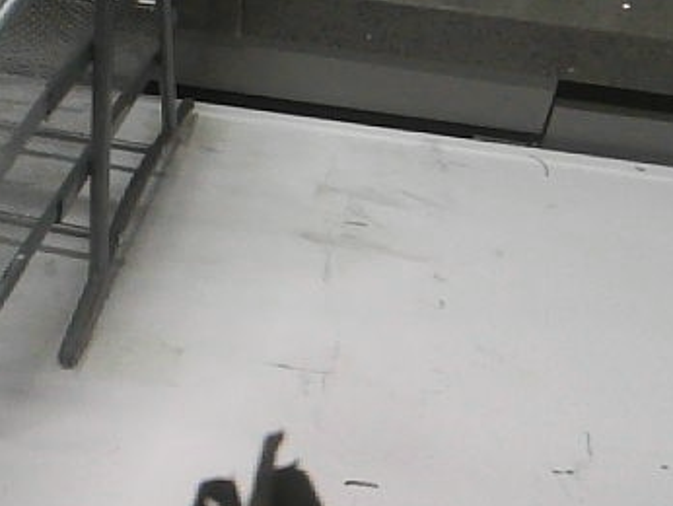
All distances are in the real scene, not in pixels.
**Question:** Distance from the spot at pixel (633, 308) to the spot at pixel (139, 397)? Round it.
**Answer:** about 11 inches

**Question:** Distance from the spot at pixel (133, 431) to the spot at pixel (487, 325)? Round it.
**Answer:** about 8 inches

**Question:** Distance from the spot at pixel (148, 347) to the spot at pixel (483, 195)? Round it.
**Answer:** about 11 inches

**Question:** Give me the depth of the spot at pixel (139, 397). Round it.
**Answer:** about 18 inches

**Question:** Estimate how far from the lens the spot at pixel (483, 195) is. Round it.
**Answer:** about 26 inches

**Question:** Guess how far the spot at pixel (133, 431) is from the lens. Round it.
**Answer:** about 17 inches

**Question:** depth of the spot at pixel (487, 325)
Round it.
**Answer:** about 21 inches

